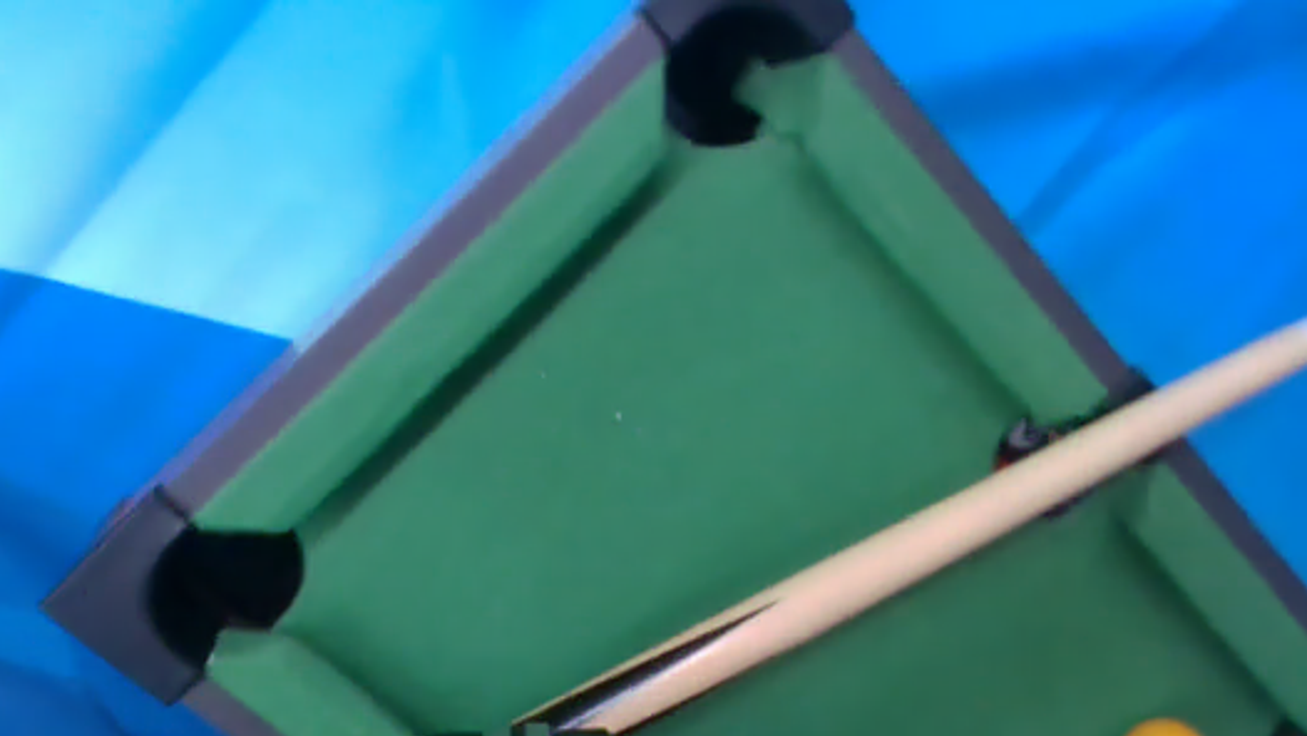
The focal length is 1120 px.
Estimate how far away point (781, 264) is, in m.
0.30
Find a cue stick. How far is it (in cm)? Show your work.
Position in the image: (793, 610)
Opposite edges: (920, 513), (947, 566)
Apparent span = sqrt((947 - 920)^2 + (566 - 513)^2) = 59 px
Real span ≈ 1.5 cm
Distance from the camera = focal length * real span / apparent span = 1120 * 1.5 / 59 = 28.5 cm
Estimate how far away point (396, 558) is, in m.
0.29
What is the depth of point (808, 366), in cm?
30.4
